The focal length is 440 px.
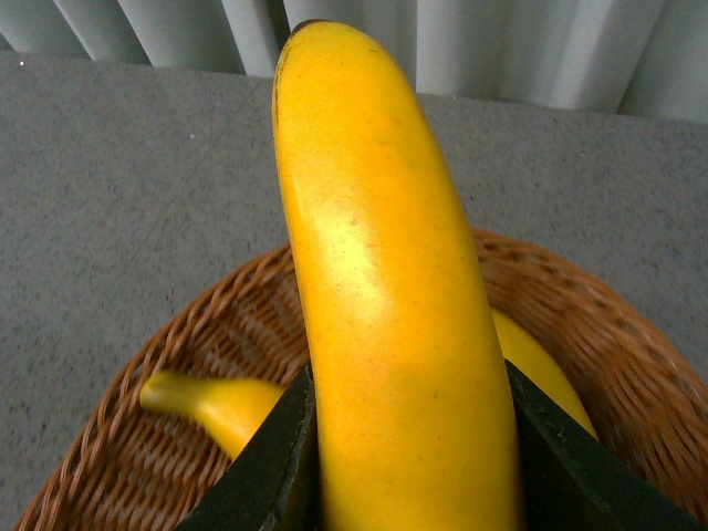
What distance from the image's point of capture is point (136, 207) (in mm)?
342

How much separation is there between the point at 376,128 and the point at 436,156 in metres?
0.01

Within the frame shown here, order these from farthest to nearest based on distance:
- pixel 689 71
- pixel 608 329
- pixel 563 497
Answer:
pixel 689 71, pixel 608 329, pixel 563 497

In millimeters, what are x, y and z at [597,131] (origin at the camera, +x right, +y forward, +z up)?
(187, 336, 108)

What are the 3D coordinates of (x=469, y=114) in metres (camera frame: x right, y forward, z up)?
(0.095, 0.363, 0.129)

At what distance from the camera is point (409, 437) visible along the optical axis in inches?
2.68

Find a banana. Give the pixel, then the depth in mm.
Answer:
[388, 300], 73 mm

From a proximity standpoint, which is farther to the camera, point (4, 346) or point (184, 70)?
point (184, 70)

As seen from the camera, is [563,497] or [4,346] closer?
[563,497]

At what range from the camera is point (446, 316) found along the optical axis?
0.07m

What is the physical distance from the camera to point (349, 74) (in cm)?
8.7

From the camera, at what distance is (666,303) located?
24.8cm

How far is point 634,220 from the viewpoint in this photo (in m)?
0.28

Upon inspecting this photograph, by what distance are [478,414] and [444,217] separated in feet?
0.11

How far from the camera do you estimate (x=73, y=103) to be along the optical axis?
0.43 meters

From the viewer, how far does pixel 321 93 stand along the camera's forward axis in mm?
86

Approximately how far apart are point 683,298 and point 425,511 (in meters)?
0.26
